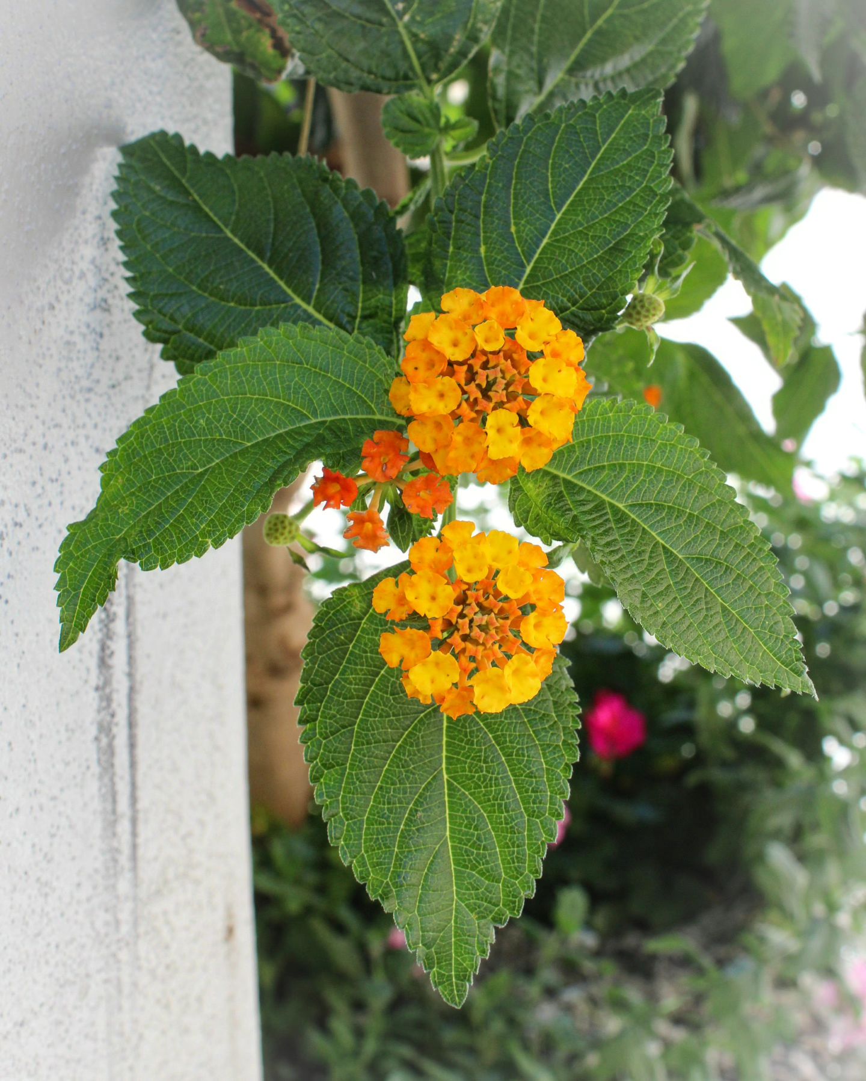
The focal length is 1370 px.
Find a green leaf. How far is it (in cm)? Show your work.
Pixel: (430, 788)
Endpoints: (333, 597), (502, 924)
Apparent span = sqrt((502 - 333)**2 + (924 - 597)**2) = 368 px
True span ~ 6.5 cm
Distance = focal length * true span / apparent span = 1370 * 6.5 / 368 = 24.2 cm
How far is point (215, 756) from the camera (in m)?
0.318
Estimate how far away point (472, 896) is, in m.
0.237
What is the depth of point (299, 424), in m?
0.238
